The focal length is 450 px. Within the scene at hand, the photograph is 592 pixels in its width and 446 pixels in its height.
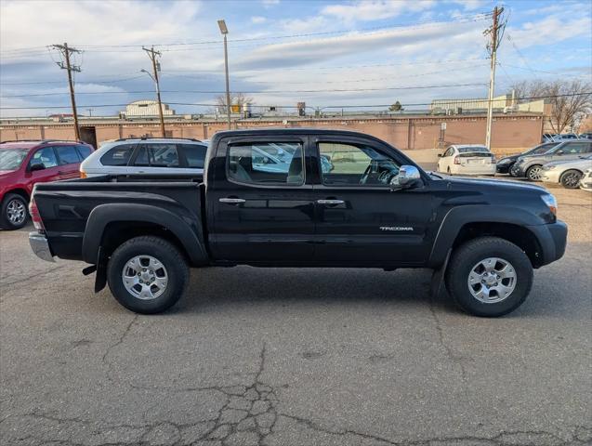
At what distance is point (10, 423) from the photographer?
2.87 m

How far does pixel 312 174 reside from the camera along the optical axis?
175 inches

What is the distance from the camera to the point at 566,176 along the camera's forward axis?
15.3 metres

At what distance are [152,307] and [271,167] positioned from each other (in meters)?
1.88

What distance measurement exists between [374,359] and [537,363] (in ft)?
4.26

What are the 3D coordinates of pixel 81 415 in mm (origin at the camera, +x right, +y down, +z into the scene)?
(-1414, 1270, 2947)

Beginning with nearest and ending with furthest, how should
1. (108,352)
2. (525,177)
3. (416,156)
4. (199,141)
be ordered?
(108,352), (199,141), (525,177), (416,156)

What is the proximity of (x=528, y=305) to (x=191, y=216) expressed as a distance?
12.2ft

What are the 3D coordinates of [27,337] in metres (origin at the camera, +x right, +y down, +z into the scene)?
(-2.48, 1.06, 4.13)

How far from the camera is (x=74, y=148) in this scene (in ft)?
38.0

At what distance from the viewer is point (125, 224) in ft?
15.0

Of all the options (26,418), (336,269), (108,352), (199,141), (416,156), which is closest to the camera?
(26,418)

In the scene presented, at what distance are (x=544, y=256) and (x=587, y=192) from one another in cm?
1234

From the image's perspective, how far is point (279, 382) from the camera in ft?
10.9

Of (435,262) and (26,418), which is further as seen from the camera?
(435,262)

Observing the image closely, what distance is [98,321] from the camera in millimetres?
4512

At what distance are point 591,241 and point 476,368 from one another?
600cm

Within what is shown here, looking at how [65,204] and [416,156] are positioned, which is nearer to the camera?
[65,204]

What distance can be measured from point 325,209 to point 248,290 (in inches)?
63.9

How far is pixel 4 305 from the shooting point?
4.98 meters

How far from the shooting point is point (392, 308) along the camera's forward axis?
15.7 ft

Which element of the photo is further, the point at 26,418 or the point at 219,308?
the point at 219,308

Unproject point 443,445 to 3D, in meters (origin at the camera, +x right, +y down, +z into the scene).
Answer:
(0.87, 1.31, 2.63)
